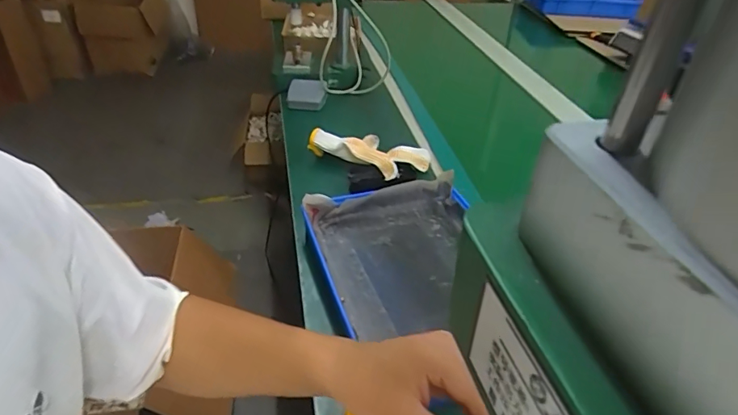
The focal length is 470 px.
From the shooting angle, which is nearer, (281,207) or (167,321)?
(167,321)

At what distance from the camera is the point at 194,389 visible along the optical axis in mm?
438

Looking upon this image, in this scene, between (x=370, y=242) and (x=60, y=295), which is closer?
(x=60, y=295)

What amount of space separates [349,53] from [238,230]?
1089 mm

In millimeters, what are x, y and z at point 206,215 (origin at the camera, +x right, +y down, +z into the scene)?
(-690, 36, 1986)

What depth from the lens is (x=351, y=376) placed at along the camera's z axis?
13.29 inches

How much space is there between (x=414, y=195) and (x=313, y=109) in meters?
0.369

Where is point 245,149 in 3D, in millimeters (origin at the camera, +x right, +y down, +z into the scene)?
(-521, -244, 1980)

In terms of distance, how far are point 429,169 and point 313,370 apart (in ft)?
1.658

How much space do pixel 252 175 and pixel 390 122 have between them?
1143 mm

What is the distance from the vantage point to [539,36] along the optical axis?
5.351 feet

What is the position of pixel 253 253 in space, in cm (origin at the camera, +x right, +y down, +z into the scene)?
(-41.1, 16.3, 167.2)

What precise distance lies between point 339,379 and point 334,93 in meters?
0.801

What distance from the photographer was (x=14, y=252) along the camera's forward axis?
0.255 metres

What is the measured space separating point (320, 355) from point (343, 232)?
0.317 metres

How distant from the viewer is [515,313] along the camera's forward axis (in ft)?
0.371

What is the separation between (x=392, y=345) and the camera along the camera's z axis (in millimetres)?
333

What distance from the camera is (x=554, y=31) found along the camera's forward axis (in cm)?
159.8

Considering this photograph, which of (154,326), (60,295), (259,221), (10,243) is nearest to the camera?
(10,243)

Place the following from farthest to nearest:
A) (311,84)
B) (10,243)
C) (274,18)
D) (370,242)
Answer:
(274,18), (311,84), (370,242), (10,243)

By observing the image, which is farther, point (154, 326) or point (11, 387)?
point (154, 326)

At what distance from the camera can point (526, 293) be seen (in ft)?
0.388

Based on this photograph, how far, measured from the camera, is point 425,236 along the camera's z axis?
0.666 metres
